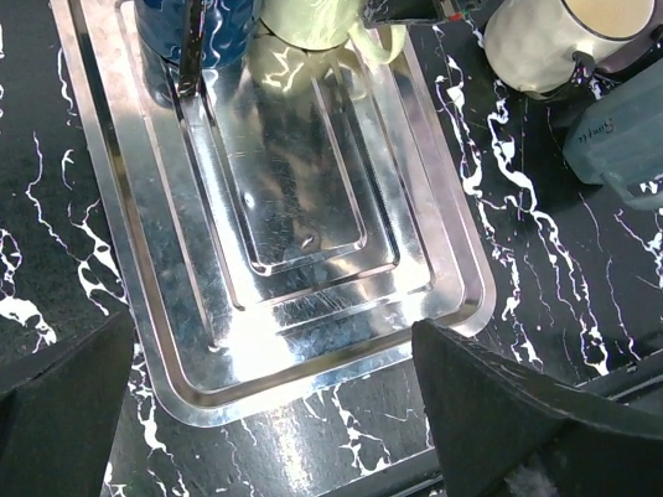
For a vector drawn from the dark blue mug @ (x=193, y=1) to the cream mug @ (x=571, y=20) in image coordinates, does its horizontal component point right or left?
Right.
Passing an item from the spot of the cream mug @ (x=571, y=20) to the spot of the dark blue mug @ (x=193, y=1), which image direction does it move: right or left?
Left.
